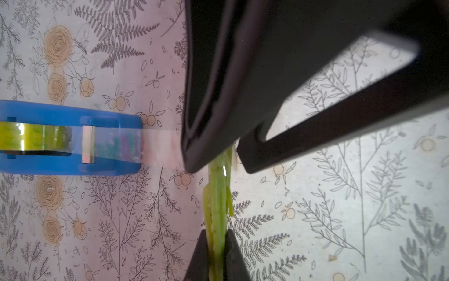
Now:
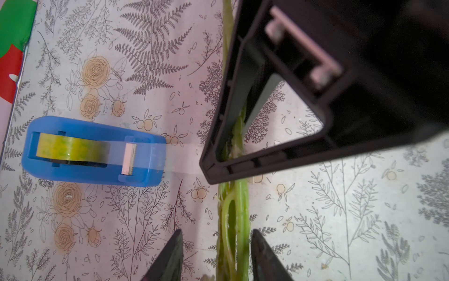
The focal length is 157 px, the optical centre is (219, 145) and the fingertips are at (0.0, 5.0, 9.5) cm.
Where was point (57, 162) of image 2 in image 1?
[12, 153]
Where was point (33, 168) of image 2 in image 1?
out of view
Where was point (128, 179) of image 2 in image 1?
[91, 168]
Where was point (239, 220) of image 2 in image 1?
[215, 219]
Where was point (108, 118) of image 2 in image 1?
[78, 99]
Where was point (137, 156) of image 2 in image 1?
[98, 140]
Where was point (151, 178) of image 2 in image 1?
[125, 165]
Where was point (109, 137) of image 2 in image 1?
[63, 120]
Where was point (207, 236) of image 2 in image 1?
[194, 226]
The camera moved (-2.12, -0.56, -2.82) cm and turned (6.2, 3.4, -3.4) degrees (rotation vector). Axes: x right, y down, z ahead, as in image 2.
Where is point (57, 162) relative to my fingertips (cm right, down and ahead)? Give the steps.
In image 1: (12, 153)
Lens distortion: small
Corrected for the turn = (12, 153) rotated by (-6.2, -3.4, 3.4) degrees = (-18, 158)
Parallax in x = -18 − 57 = -75 px
Pixels from centre = -18 − 219 = -237 px
Depth = (focal length × move right − pixels from centre × move ahead) / parallax = (157 × (-2.12) − (-237) × (-2.82)) / (-75) = (-332.84 − 668.34) / (-75) = -1001.18 / (-75) = 13.3 cm
Right of the camera = (x − centre x) × depth / focal length = (57 − 219) × 13.3 / 157 = -13.7 cm
Down from the camera = (y − centre y) × depth / focal length = (162 − 145) × 13.3 / 157 = 1.4 cm
From the fingertips = (right, down, depth) − fingertips = (-13.7, 1.4, 13.3) − (0.0, 5.0, 9.5) = (-13.7, -3.6, 3.8) cm
Between the fingers? no
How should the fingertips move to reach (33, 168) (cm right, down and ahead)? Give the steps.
In image 1: out of view, so can't triangulate
Depth by eye ≈ 13.8 cm
Right of the camera ≈ -16.4 cm
Down from the camera ≈ 1.8 cm
From the fingertips = (right, down, depth) − fingertips = (-16.4, 1.8, 13.8) − (0.0, 5.0, 9.5) = (-16.4, -3.2, 4.3) cm
Between the fingers? no
